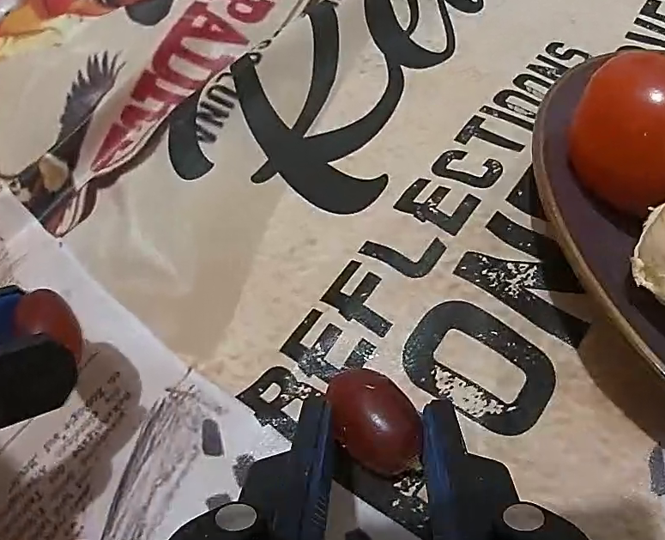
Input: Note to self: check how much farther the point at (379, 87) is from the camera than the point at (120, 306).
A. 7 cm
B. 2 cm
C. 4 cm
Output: C
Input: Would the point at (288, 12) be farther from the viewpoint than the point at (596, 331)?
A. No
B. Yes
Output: B
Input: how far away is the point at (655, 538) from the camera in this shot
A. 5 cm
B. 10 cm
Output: B
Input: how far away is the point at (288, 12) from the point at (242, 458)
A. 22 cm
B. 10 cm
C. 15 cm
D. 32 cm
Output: A
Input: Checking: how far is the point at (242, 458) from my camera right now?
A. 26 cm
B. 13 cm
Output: B
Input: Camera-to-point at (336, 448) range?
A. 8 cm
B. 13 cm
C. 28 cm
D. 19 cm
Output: B
